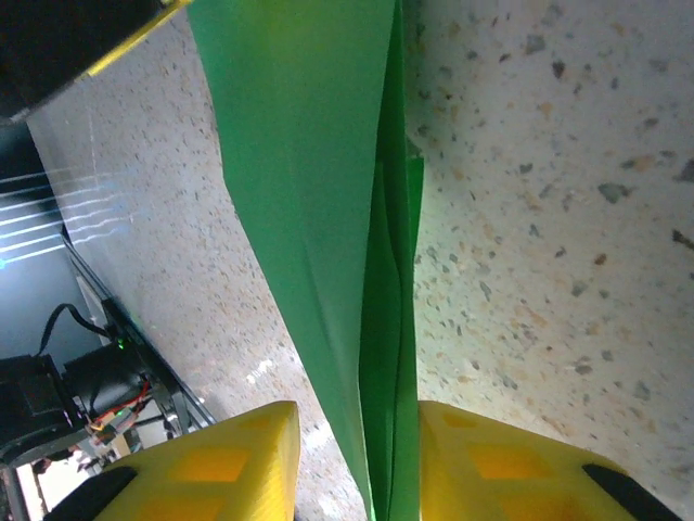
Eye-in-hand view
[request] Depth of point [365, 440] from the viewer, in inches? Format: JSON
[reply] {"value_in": 3.8}
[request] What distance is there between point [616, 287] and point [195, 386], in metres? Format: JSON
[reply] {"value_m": 0.319}
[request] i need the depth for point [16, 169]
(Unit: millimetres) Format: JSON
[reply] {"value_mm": 569}
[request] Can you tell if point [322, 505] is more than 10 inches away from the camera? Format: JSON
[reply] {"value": false}
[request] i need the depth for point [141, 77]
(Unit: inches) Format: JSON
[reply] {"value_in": 7.6}
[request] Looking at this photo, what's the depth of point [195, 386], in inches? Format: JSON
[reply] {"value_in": 13.0}
